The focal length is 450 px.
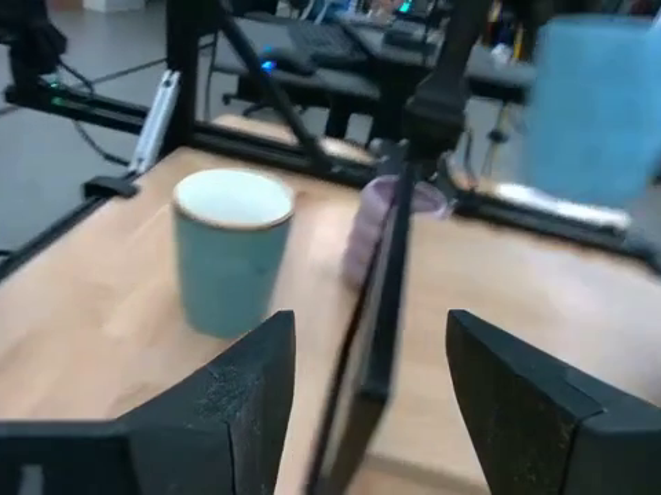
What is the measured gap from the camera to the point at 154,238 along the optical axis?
0.47 meters

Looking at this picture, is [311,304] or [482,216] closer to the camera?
[311,304]

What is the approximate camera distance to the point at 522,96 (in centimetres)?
97.9

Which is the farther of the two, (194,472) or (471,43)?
(471,43)

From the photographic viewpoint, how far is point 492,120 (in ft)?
4.24

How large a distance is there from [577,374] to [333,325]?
0.35 metres

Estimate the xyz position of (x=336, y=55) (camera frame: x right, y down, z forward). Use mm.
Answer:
(13, -422, 978)

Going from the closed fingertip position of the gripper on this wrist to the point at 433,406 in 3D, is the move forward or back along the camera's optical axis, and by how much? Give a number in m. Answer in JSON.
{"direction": "forward", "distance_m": 0.072}

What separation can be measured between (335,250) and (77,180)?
5.823 ft

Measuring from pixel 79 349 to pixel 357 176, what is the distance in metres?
0.43

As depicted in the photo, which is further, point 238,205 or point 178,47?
point 178,47

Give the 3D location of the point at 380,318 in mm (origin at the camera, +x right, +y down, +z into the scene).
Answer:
(19, 27, 167)

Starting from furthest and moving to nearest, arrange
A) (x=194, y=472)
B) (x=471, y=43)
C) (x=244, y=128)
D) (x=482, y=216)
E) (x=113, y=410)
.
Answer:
1. (x=244, y=128)
2. (x=482, y=216)
3. (x=471, y=43)
4. (x=113, y=410)
5. (x=194, y=472)

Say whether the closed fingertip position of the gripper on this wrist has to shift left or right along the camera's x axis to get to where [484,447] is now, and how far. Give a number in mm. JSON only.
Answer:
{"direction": "right", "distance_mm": 18}

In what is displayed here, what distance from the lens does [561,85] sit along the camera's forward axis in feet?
0.80

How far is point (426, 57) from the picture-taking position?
0.88m

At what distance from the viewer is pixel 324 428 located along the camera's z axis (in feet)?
1.08

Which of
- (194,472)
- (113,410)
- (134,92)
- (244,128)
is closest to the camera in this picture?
(194,472)

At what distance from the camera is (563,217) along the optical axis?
0.70 meters

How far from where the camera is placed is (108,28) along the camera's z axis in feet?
12.55

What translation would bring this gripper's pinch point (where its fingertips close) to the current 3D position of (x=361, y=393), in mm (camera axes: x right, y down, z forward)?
(-1, 27, 32)

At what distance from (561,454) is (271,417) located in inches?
1.81

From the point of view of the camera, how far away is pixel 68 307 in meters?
0.37

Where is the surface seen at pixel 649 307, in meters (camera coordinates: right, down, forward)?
(0.200, 0.038, 0.276)

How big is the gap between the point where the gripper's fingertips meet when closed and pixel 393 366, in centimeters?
4.6

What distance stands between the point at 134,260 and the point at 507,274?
34.4 centimetres

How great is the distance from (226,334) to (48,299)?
0.15 meters
